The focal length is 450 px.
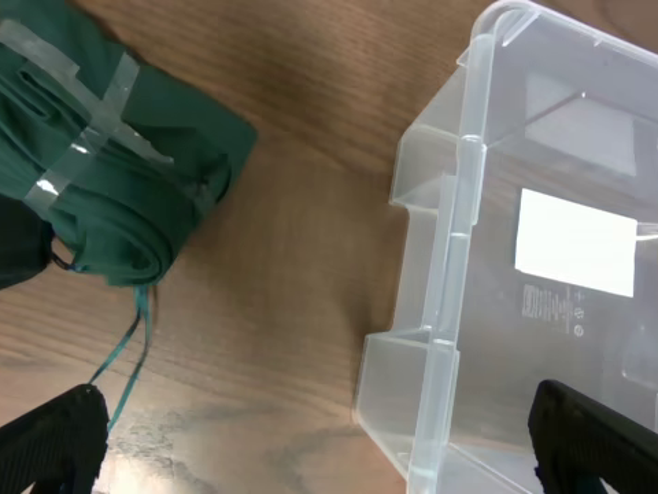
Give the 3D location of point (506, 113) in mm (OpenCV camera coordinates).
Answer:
(129, -98, 331)

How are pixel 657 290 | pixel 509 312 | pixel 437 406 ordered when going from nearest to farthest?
1. pixel 437 406
2. pixel 509 312
3. pixel 657 290

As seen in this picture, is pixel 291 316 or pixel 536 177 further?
pixel 536 177

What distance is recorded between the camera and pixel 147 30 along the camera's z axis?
1.036 feet

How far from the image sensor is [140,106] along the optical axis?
0.882 feet

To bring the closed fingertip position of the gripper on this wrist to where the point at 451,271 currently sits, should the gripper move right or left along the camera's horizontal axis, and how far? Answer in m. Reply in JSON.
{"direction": "right", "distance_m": 0.062}

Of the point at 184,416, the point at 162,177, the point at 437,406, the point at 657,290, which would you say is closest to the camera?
the point at 437,406

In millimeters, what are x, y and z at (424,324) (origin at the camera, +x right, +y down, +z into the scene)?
(47, 38, 222)

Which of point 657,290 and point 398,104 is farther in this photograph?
point 657,290

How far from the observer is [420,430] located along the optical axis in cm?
19.6

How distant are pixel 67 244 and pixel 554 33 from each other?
0.309m

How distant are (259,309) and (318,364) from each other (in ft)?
0.191

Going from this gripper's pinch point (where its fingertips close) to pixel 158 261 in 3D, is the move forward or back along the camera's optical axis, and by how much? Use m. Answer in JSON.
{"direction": "forward", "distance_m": 0.154}

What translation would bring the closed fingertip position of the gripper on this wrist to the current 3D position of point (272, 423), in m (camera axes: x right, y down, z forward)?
(-0.034, 0.088, 0.210)

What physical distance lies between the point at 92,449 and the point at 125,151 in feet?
0.670

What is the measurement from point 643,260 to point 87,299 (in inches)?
18.08

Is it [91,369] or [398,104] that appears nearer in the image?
[91,369]

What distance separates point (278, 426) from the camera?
0.306 meters

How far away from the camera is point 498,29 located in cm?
24.5

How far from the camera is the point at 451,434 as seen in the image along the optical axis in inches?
13.44

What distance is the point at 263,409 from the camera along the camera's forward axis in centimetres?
30.5

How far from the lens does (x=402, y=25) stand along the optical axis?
379mm

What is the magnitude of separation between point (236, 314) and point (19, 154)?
16.0 centimetres

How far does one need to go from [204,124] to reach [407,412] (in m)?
0.210

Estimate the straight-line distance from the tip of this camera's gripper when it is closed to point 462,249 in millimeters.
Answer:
140

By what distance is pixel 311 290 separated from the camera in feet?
1.070

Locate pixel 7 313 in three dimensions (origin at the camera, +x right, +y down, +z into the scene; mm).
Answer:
(-200, 41, 266)
